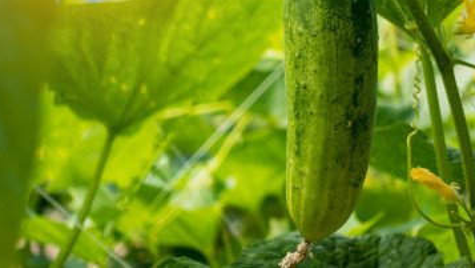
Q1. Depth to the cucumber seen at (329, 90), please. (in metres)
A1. From where the picture was taken, the cucumber seen at (329, 90) is about 0.510 metres away.

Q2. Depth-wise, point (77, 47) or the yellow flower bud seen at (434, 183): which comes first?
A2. Of the two, point (77, 47) and the yellow flower bud seen at (434, 183), the one nearest the camera is the yellow flower bud seen at (434, 183).

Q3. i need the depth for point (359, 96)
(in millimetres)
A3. Point (359, 96) appears at a camera distance of 512 millimetres.

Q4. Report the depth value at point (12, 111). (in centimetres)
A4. Point (12, 111) is at a depth of 32.0 centimetres.

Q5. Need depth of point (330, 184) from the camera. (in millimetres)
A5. The z-distance from the camera to point (330, 184) is 511 millimetres.

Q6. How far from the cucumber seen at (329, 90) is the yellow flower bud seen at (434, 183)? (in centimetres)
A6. A straight line from the yellow flower bud seen at (434, 183) to the cucumber seen at (329, 90) would be 9.9 centimetres long.

